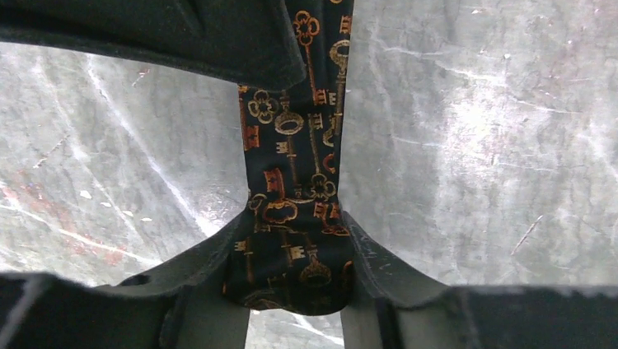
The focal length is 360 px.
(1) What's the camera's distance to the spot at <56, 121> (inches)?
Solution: 5.9 inches
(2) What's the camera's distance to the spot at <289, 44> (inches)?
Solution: 4.1 inches
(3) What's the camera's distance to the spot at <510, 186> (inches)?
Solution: 5.6 inches
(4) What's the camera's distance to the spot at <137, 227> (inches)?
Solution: 6.4 inches
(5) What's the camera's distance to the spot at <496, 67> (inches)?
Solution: 5.1 inches
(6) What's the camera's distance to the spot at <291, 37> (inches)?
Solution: 4.1 inches
